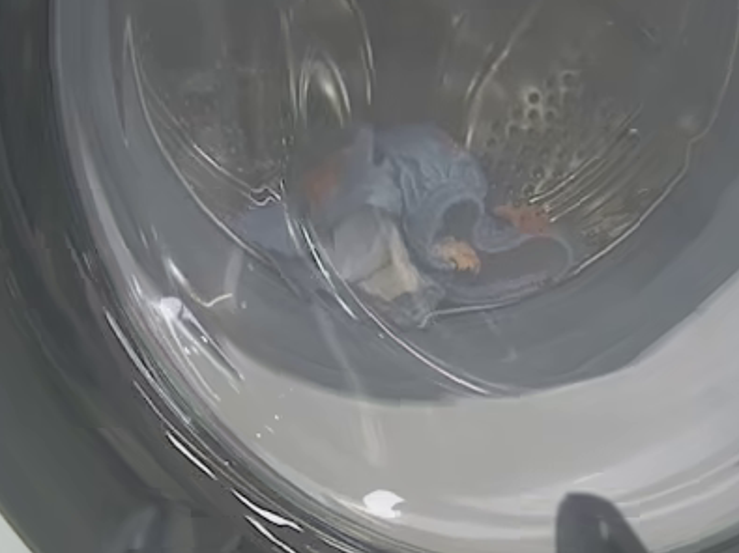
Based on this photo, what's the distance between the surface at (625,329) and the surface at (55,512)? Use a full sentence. A straight line from the surface at (625,329) to the surface at (55,512) would be 28.3 cm long.
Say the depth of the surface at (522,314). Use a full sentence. Looking through the camera, the surface at (522,314) is about 46.7 cm away.
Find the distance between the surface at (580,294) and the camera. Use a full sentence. The surface at (580,294) is at a depth of 45.9 cm.
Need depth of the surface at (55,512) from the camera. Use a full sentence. In camera coordinates, the surface at (55,512) has a depth of 39.3 cm.
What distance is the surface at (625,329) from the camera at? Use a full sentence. Relative to the camera, the surface at (625,329) sits at a depth of 44.9 cm.
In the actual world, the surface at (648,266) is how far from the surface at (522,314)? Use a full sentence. A string stretched from the surface at (648,266) to the surface at (522,314) would measure 6.7 cm.
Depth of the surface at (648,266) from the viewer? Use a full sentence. In camera coordinates, the surface at (648,266) has a depth of 44.1 cm.
